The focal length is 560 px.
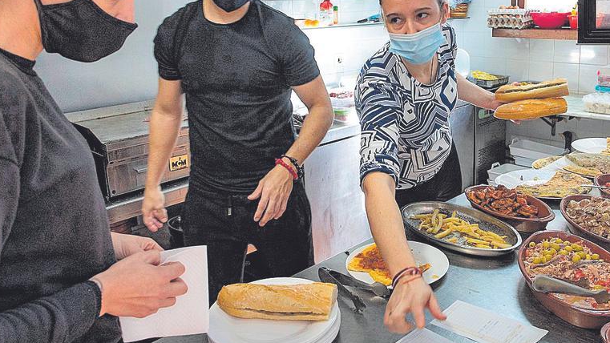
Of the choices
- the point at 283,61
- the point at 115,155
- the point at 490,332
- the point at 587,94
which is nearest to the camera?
the point at 490,332

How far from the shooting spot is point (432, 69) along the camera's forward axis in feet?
6.88

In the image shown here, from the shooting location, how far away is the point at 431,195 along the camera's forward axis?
7.46ft

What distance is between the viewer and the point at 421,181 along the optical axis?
7.26 feet

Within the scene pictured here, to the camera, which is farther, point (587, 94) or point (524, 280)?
point (587, 94)

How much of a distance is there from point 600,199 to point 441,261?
0.70 m

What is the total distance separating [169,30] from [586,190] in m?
1.76

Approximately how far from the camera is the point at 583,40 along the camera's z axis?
381 cm

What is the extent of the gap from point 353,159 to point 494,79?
6.24 ft

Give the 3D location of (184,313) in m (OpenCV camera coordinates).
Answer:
(-0.24, 0.29, 1.20)

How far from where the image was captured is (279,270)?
2.39 metres

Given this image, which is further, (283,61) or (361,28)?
(361,28)

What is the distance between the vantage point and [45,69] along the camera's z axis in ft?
9.77

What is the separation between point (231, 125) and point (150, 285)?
3.85 feet

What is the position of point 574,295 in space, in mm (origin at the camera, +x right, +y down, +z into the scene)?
(682, 315, 1358)

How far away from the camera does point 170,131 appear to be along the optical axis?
235 cm

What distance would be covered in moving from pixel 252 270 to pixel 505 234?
1.62 meters

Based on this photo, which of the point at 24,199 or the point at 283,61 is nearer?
the point at 24,199

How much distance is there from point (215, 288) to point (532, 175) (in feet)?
4.82

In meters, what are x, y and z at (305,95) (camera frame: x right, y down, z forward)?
(0.00, -0.31, 2.25)

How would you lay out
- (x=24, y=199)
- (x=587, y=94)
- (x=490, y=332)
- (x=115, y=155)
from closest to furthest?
1. (x=24, y=199)
2. (x=490, y=332)
3. (x=115, y=155)
4. (x=587, y=94)

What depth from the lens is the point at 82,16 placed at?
105cm

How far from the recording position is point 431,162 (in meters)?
2.18
